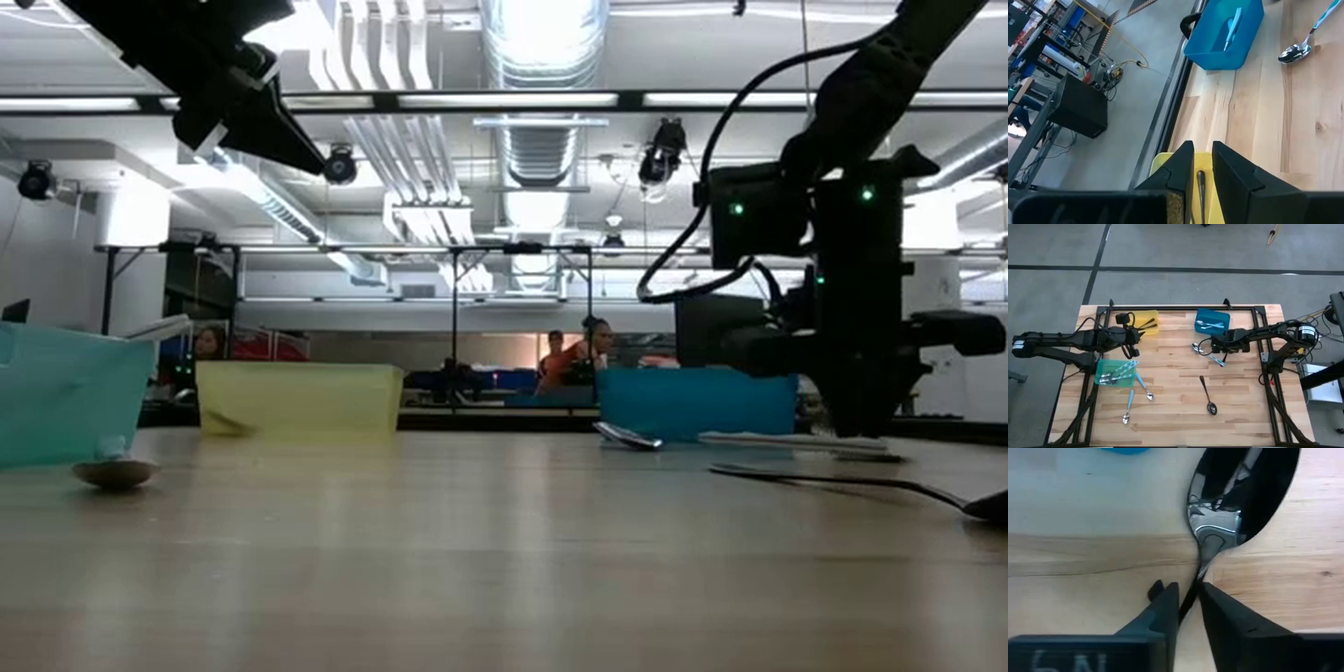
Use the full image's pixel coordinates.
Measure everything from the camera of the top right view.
Are the gripper fingertips closer than 0.5 m to the dark utensil at (1201, 193)? Return a boolean.
True
